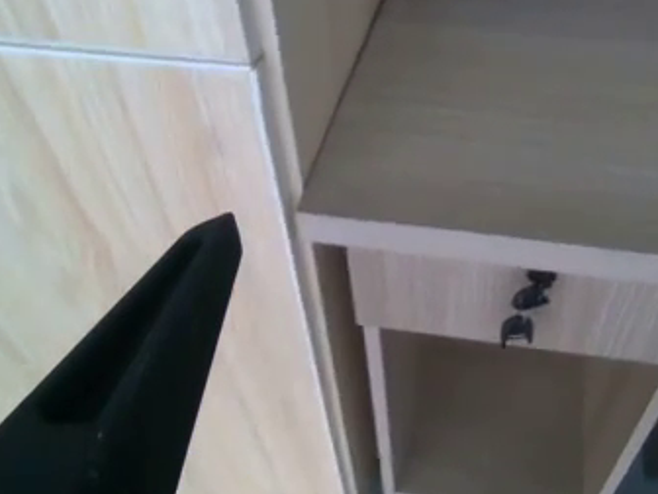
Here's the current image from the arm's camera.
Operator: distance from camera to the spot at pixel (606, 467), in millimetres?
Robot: 691 mm
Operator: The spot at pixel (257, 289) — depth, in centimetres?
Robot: 50.7 cm
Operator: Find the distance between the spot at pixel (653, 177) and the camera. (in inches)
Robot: 16.6 in
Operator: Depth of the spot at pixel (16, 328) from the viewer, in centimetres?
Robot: 64.3 cm
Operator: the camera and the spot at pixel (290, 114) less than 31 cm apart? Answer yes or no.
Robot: No
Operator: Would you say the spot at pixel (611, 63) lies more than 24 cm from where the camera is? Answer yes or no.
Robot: Yes
